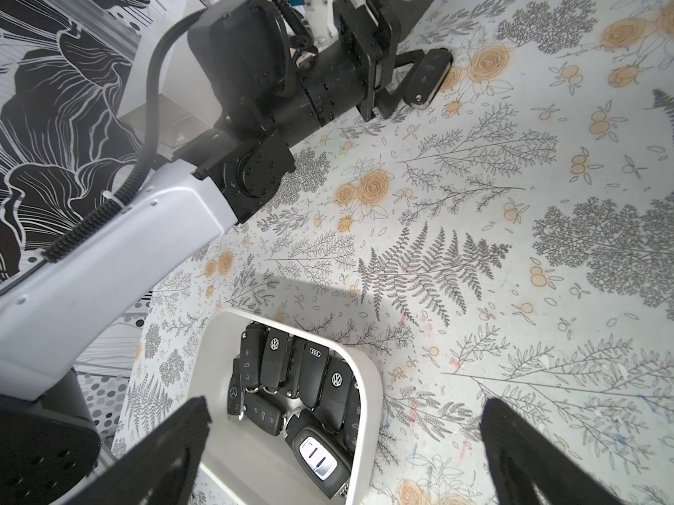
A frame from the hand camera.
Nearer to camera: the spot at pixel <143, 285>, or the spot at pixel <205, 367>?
spot at pixel <143, 285>
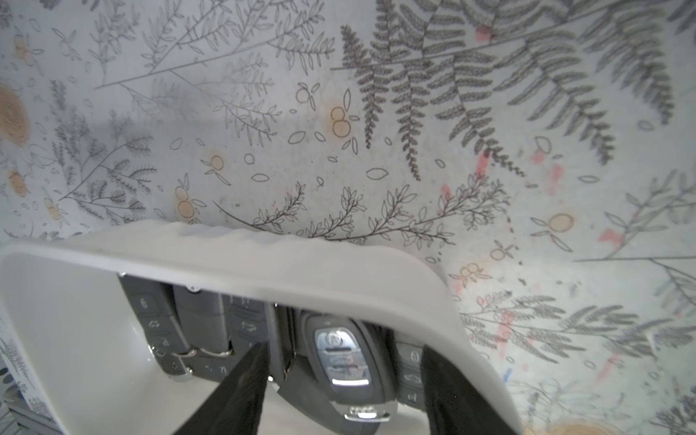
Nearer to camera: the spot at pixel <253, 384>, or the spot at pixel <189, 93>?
spot at pixel <253, 384>
